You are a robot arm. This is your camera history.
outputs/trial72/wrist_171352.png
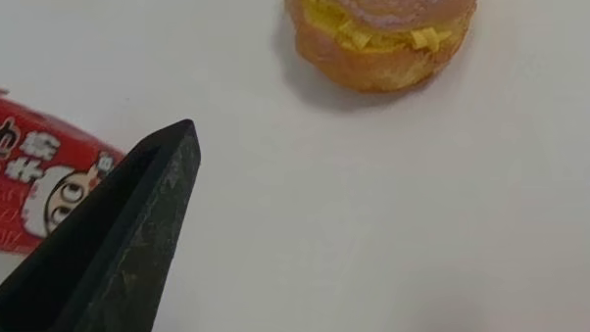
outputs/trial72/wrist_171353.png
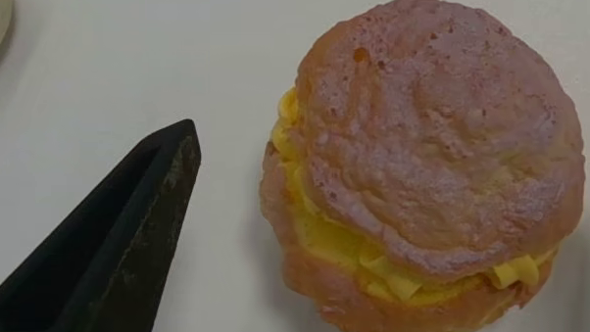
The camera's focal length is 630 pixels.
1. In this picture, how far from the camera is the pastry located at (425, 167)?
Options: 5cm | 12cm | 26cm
12cm
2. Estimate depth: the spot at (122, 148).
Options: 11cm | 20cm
20cm
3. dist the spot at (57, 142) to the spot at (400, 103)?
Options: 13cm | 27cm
13cm
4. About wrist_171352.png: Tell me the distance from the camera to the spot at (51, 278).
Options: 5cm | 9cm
9cm
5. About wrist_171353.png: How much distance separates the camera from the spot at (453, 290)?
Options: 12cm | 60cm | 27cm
12cm
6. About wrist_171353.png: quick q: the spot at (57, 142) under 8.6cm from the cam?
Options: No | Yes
No
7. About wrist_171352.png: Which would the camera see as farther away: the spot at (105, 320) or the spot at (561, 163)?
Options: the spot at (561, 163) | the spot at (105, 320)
the spot at (561, 163)
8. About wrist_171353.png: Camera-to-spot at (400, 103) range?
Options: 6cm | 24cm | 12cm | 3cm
12cm
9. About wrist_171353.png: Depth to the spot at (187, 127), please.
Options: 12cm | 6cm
12cm
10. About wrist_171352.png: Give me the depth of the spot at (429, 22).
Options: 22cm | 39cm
22cm
